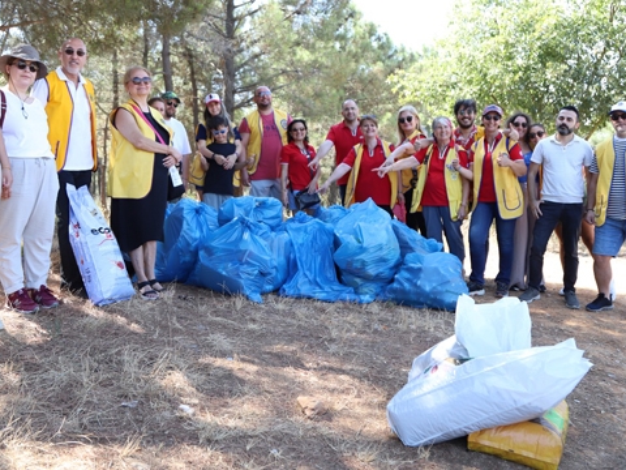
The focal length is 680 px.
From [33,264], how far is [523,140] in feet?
13.8

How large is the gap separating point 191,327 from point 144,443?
1517mm

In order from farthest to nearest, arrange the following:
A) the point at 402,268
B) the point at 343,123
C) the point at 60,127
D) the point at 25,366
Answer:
the point at 343,123 > the point at 402,268 > the point at 60,127 > the point at 25,366

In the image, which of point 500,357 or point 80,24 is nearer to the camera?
point 500,357

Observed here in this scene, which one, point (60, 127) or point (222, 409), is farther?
point (60, 127)

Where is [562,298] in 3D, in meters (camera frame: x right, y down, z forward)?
(2.15, 0.55, 5.96)

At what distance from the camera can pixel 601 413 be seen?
3.47 metres

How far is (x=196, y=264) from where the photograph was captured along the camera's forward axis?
5046 millimetres

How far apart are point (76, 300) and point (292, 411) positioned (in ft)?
6.60

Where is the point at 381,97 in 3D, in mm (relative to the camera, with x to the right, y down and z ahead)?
(1942, -3911, 19459)

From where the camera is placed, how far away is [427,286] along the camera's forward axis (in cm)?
496

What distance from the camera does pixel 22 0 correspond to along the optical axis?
18.0ft

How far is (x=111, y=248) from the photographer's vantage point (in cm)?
433

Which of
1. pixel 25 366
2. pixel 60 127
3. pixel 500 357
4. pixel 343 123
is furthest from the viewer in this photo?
pixel 343 123

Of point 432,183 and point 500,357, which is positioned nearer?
point 500,357

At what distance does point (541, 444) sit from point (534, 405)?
218 millimetres

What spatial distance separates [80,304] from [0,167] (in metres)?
1.12

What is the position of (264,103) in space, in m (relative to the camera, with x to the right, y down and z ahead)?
(-0.46, -1.23, 6.40)

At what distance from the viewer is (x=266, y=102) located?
6.40m

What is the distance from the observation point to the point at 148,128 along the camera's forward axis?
4572mm

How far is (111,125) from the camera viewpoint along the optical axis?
4547 mm

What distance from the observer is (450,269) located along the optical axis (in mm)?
5024

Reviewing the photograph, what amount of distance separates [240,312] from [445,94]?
9131 millimetres
